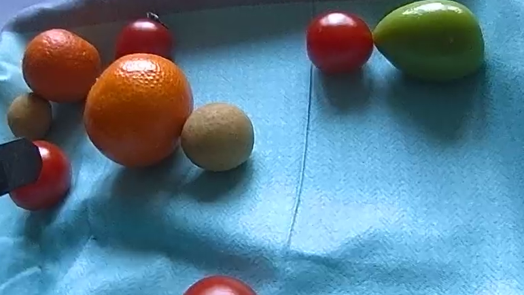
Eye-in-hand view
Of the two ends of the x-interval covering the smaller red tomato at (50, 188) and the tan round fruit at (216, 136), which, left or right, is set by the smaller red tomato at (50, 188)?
left
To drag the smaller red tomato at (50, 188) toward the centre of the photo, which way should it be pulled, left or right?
right
